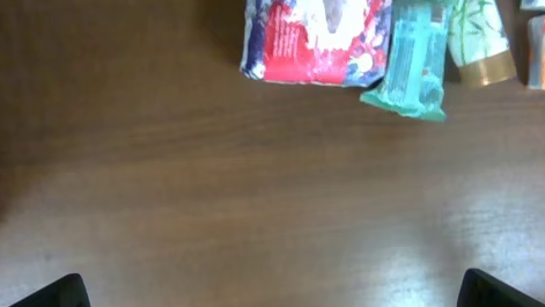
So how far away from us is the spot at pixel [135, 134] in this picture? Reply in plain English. It's roughly 37.2cm from the lens.
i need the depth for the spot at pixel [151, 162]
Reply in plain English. 37.7cm from the camera.
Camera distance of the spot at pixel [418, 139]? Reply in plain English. Its depth is about 40.8cm.
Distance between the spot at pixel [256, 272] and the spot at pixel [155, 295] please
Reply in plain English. Just about 10.9cm.
